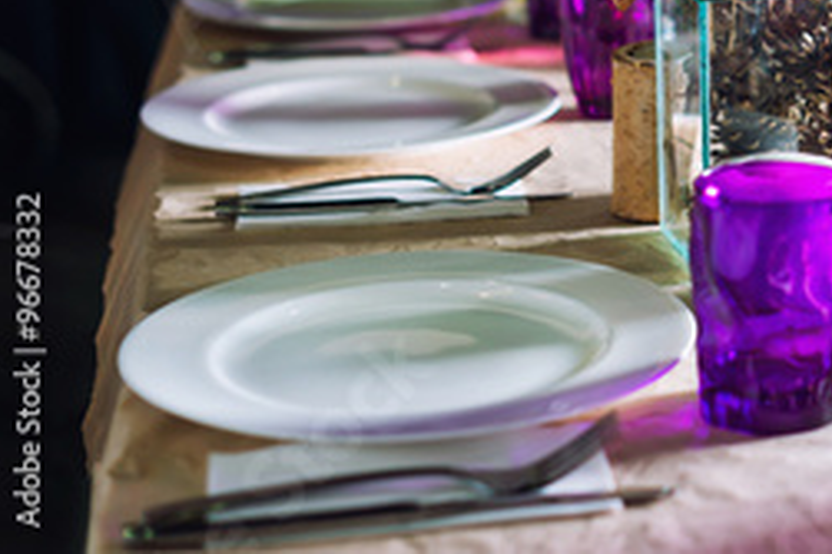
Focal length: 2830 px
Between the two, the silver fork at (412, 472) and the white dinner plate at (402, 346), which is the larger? The white dinner plate.
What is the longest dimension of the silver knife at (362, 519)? 21.9 cm.
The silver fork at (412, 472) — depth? 116.6 cm.
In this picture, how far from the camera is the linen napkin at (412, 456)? 119.7 cm.
